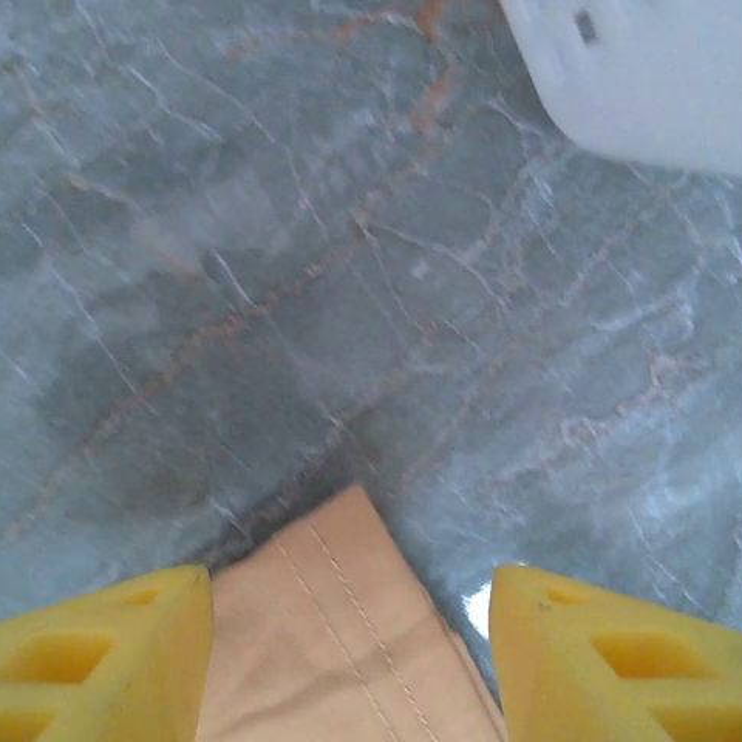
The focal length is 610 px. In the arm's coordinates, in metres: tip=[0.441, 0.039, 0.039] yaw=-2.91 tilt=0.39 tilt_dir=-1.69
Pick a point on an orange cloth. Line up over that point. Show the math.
Orange cloth: pixel (334, 648)
Going straight down, the gripper lands at: (335, 540)
Error right in the picture ~ 0.000 m
Error up in the picture ~ -0.023 m
Picture right, in the arm's axes = (cos(yaw), sin(yaw)) = (cos(-2.91), sin(-2.91)) = (-0.973, -0.230)
Picture up, in the arm's axes = (-sin(yaw), cos(yaw)) = (0.230, -0.973)
Move = error right * picture right + error up * picture up = 0.000 * (-0.973, -0.230) + (-0.023) * (0.230, -0.973) = (-0.005, 0.022) m
Goal = tip + move = (0.441, 0.039) + (-0.005, 0.022) = (0.436, 0.061) m
Distance to move = sqrt((-0.005)**2 + 0.022**2) = 0.023 m
Lined up already (within 0.02 m)? 0.023 >= 0.02, so no
